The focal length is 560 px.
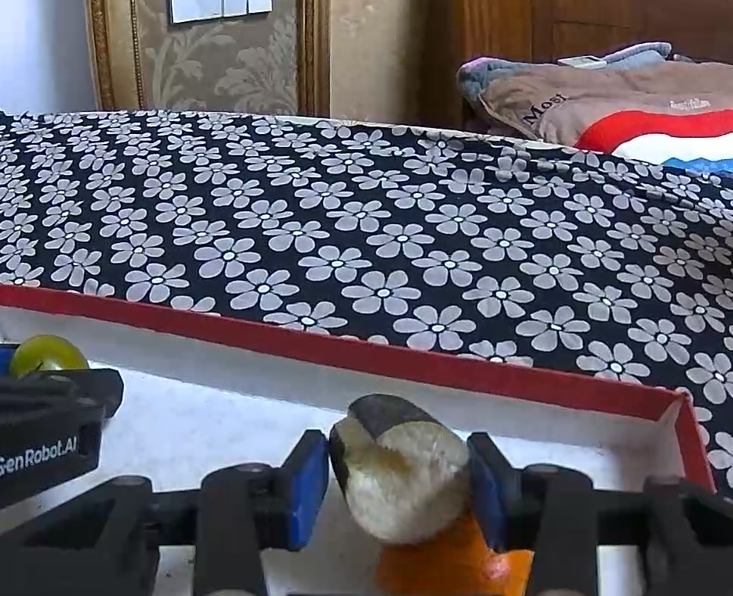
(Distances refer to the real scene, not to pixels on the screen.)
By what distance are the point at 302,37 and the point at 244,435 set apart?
0.883m

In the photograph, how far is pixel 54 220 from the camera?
36.3 cm

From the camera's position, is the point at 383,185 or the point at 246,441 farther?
the point at 383,185

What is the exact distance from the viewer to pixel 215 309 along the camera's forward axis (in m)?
0.283

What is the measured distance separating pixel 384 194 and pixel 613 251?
0.518ft

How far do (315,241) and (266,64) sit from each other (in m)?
0.715

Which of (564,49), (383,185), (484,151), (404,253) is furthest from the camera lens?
(564,49)

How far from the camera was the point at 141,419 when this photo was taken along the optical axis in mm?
215

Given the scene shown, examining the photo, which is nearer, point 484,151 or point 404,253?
point 404,253

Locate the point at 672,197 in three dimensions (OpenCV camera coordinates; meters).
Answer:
(0.242, -0.081, 0.397)

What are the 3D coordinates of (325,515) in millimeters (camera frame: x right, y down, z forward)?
(-15, 74, 183)

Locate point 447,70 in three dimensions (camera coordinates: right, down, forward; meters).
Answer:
(0.154, -0.445, 1.032)

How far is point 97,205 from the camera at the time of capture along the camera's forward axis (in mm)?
378

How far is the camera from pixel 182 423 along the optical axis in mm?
215

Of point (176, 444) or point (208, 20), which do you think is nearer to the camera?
point (176, 444)

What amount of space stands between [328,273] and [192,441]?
0.434 feet

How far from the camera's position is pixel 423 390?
0.680 ft

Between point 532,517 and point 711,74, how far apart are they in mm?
1520

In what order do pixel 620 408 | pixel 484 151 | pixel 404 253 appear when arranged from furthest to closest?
pixel 484 151 → pixel 404 253 → pixel 620 408

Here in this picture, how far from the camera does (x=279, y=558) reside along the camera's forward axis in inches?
6.71

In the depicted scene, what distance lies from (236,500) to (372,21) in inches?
42.87

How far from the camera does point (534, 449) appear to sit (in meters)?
0.205

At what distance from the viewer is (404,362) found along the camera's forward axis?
0.204 m
